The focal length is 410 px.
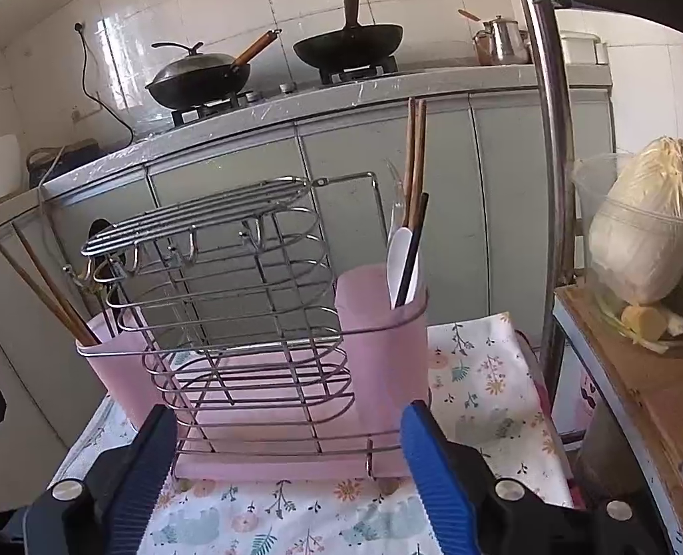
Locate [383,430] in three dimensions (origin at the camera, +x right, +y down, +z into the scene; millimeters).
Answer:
(33, 112, 287)

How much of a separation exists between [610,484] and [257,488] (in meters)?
0.505

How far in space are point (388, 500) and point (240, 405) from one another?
165 mm

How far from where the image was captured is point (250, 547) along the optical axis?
26.5 centimetres

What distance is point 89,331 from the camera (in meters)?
0.292

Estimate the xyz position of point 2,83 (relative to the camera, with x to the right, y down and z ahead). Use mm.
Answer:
(-1514, -949, 1249)

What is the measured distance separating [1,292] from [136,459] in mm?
1063

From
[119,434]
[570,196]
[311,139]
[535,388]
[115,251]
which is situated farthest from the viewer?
[311,139]

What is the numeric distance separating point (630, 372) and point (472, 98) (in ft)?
2.294

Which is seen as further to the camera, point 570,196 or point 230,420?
point 570,196

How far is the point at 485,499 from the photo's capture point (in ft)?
0.252

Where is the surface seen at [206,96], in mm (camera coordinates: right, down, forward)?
(-379, -538, 1078)

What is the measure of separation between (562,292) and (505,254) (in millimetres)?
532

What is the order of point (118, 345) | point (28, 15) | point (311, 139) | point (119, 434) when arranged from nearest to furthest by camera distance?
point (118, 345), point (119, 434), point (311, 139), point (28, 15)

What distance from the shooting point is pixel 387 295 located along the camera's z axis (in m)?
0.252

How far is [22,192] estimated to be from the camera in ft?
2.933

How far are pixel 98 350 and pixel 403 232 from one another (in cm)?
23.7

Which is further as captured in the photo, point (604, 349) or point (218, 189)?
point (218, 189)

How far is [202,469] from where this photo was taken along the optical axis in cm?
31.2

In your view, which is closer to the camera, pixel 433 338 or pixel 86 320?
pixel 433 338

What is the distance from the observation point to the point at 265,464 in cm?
30.6

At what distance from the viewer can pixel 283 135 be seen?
0.887 meters

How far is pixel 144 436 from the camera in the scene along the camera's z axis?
95 millimetres
